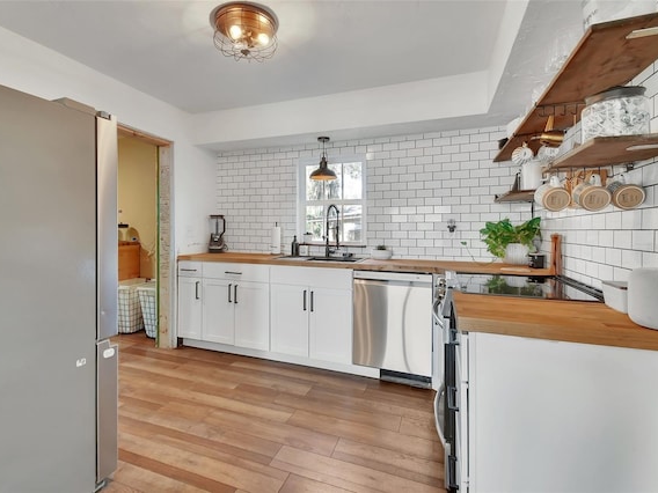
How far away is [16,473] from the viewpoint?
1166 millimetres

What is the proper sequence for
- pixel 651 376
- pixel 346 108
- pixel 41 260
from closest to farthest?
pixel 651 376 < pixel 41 260 < pixel 346 108

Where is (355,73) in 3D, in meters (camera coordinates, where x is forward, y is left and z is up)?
(2.60, -0.20, 1.34)

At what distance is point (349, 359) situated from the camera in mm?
2762

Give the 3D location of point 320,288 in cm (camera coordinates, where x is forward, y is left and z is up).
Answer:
(284, 8, -36)

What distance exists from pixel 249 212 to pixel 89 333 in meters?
2.52

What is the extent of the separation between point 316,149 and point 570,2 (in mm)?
2397

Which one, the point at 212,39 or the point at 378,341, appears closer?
the point at 212,39

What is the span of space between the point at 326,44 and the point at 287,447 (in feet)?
8.11

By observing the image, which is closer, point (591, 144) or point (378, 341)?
point (591, 144)

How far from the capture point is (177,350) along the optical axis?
10.9ft

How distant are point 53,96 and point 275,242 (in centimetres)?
213

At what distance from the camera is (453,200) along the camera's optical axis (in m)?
3.05

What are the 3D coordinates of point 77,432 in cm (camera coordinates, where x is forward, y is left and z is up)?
(136, 106, -78)

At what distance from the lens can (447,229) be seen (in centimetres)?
308

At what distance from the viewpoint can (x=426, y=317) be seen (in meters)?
2.54

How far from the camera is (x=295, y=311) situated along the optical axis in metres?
2.93

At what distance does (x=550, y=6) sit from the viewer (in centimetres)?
143

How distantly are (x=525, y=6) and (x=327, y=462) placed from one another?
2.32 m

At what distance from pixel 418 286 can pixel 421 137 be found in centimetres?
145

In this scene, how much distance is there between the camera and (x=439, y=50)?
7.49ft

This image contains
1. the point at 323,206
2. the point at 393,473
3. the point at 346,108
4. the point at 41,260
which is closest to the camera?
the point at 41,260

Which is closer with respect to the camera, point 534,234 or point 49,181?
point 49,181
